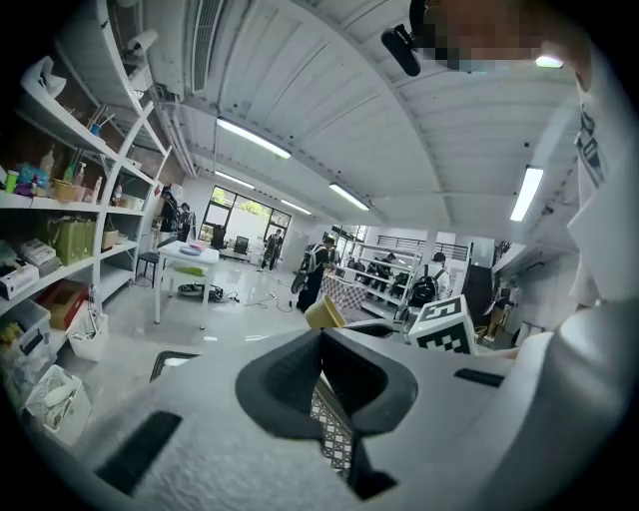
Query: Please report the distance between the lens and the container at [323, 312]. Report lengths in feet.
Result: 0.8 ft
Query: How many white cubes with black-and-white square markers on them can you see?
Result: One
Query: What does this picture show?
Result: A fisheye view from a gripper shows a bright white workshop-like room with cluttered shelves on the left, a white table, and several people in the background.
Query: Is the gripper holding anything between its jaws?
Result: It doesn't appear to be holding anything
